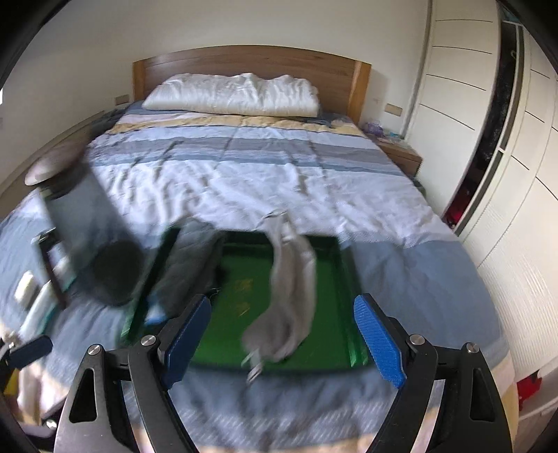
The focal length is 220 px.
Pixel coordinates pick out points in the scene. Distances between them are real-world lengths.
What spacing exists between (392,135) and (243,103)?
4.153ft

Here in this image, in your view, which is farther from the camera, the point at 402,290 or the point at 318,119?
the point at 318,119

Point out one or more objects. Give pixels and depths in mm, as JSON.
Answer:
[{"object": "green tray", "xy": [324, 335], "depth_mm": 263}, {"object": "light grey drawstring pouch", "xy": [293, 289], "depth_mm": 282}]

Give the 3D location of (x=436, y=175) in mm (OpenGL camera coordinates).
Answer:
(1096, 448, -1207)

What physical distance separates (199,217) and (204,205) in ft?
0.132

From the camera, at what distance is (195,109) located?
978 mm

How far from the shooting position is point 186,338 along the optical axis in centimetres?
7.6

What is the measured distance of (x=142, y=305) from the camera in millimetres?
238

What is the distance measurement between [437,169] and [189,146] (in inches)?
60.24

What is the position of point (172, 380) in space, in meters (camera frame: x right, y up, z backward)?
(-0.039, -0.051, -0.058)

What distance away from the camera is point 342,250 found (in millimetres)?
347

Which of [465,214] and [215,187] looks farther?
[465,214]

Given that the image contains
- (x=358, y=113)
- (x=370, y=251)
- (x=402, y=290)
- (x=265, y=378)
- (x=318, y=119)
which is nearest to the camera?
(x=265, y=378)

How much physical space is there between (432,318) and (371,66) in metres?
1.628

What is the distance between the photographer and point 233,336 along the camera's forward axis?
0.249 meters

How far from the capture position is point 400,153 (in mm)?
1304

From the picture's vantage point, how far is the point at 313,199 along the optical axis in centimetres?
48.3

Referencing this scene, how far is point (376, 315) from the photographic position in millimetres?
87
